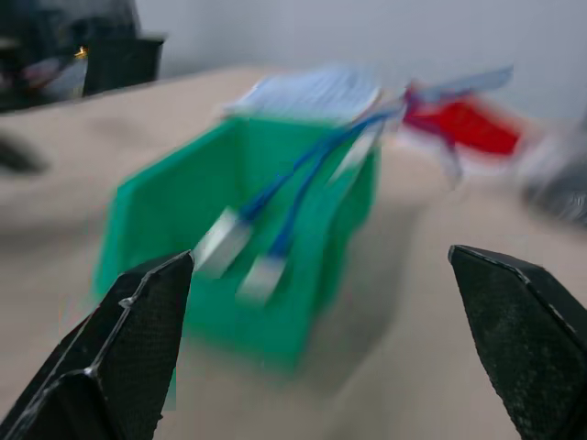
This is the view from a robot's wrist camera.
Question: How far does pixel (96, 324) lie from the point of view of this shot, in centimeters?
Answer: 6.3

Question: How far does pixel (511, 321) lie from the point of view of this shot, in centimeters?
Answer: 7.3

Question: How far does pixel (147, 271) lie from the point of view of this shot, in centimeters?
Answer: 7.6

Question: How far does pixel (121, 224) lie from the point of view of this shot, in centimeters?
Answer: 17.2

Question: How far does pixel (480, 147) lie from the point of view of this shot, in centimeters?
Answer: 34.3

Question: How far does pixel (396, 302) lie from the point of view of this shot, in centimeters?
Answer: 20.7

